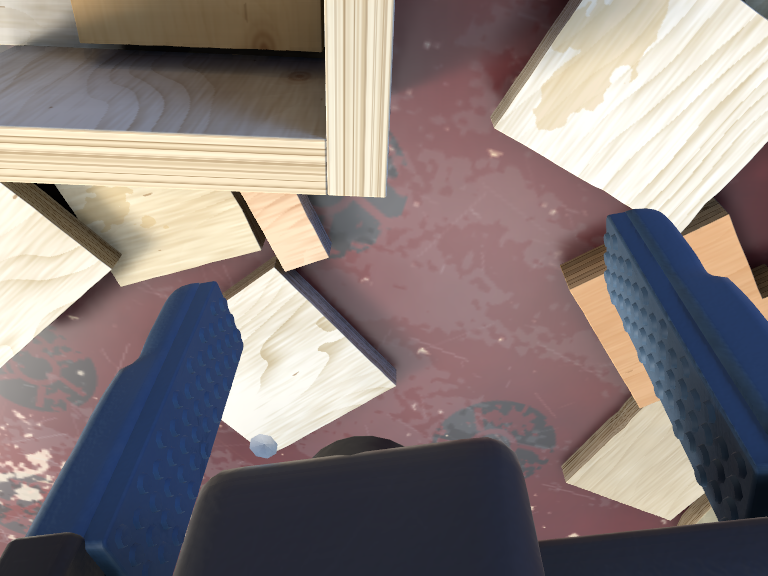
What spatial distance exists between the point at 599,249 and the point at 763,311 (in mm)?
75

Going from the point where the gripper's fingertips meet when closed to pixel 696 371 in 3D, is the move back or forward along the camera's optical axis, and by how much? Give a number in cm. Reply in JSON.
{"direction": "back", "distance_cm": 4.6}

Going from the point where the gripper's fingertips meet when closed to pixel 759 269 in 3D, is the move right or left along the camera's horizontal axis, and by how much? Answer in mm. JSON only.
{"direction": "right", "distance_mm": 162}

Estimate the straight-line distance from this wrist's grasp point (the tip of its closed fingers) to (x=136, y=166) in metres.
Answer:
0.086

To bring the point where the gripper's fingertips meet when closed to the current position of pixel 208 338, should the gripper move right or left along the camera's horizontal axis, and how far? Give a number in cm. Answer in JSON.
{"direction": "left", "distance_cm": 3.9}

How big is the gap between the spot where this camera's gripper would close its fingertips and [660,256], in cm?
4.7

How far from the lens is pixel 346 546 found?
0.136 feet

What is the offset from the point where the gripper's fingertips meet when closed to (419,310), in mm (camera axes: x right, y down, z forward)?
(11, 12, 172)

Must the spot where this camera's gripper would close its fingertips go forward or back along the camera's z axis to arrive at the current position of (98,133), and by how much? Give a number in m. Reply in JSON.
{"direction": "forward", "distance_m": 0.033}

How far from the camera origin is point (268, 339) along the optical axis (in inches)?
11.66

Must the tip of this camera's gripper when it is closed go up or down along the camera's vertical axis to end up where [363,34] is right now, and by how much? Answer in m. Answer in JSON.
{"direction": "up", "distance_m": 0.058}

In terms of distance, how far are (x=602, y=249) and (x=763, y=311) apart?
2.91 inches

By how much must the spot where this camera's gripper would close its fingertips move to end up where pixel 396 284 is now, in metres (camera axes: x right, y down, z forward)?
(0.000, -0.001, 0.164)

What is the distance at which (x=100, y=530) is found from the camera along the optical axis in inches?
3.17

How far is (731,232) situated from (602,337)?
0.222 ft

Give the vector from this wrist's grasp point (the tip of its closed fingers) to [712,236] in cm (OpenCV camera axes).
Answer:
(12.6, -2.0, 12.3)

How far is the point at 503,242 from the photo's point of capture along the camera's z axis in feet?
0.910

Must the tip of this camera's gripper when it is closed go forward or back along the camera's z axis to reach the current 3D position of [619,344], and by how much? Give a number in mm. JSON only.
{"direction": "forward", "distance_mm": 156}

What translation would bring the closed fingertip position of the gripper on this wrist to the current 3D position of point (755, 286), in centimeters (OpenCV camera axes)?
(15.1, 0.0, 13.6)

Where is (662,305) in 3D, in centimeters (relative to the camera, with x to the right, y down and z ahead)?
(4.2, 0.3, 9.4)
